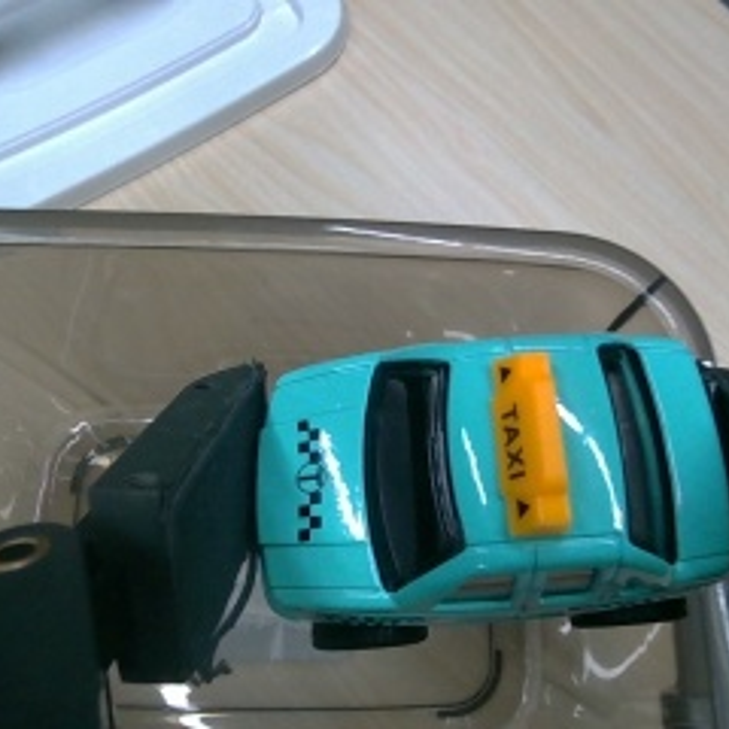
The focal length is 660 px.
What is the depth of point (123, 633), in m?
0.064
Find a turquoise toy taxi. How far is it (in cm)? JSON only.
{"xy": [493, 481], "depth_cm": 7.1}
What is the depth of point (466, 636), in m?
0.257
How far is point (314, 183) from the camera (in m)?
0.316
